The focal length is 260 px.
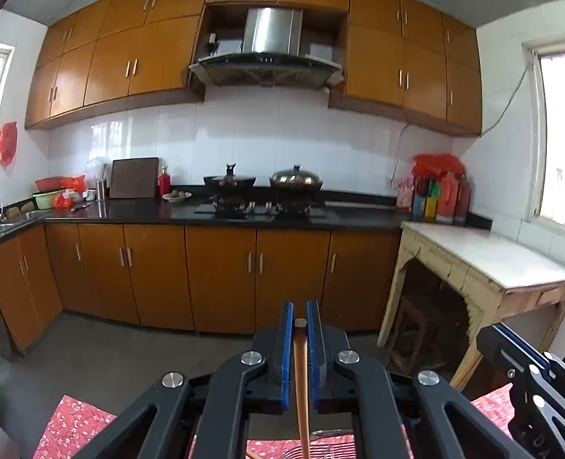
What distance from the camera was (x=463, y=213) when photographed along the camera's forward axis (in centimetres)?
153.9

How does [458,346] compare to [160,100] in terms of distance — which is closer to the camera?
[458,346]

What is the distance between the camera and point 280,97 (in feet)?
5.382

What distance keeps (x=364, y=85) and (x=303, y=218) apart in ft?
2.888

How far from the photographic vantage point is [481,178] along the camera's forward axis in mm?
1454

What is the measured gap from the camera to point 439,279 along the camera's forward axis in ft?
4.633

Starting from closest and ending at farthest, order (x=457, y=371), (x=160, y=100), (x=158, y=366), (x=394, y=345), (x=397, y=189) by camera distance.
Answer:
(x=457, y=371)
(x=158, y=366)
(x=394, y=345)
(x=160, y=100)
(x=397, y=189)

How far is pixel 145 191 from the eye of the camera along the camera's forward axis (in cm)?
165.3

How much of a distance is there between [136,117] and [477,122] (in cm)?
256.6

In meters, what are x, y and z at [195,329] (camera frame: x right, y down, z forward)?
(-0.544, 0.604, 1.430)

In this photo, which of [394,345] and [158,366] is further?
[394,345]

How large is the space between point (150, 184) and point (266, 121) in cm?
94.1

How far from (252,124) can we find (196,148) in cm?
43.1

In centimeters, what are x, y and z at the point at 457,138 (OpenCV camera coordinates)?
(145.5, -80.1, 170.0)

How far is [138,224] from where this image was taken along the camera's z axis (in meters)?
1.229

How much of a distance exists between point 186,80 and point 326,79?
2.764ft

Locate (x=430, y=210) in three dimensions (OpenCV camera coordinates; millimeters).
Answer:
(1081, -151, 1646)

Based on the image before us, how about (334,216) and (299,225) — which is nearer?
(299,225)

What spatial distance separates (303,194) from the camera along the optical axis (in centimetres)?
149.0

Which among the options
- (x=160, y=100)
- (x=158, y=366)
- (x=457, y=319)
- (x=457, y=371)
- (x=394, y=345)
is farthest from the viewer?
(x=160, y=100)

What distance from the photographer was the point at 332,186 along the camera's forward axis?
182.0 centimetres

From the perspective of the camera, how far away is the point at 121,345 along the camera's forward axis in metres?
1.224

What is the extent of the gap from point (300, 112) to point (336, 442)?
180.3 centimetres
